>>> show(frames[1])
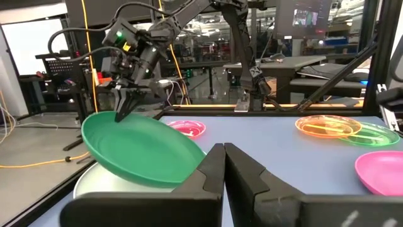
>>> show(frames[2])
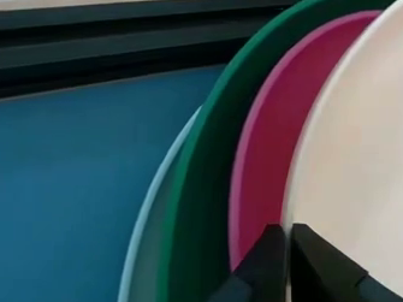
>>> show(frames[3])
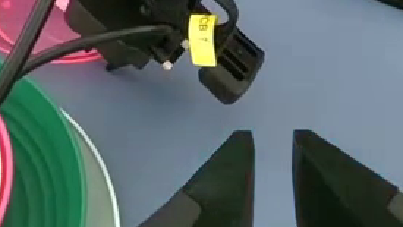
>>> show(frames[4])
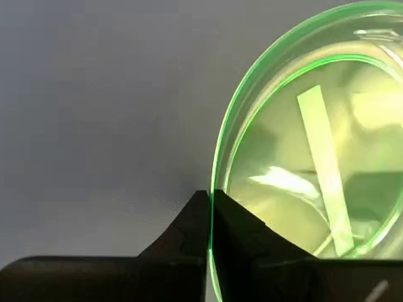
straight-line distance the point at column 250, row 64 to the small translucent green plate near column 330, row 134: 5.5 cm
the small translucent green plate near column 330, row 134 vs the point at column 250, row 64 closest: the point at column 250, row 64
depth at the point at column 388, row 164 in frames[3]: 36.6 cm
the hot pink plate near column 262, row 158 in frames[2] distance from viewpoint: 13.3 cm
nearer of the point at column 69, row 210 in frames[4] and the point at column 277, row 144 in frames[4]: the point at column 69, row 210 in frames[4]
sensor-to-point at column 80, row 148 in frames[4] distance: 9.8 cm
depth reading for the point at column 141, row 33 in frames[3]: 24.4 cm
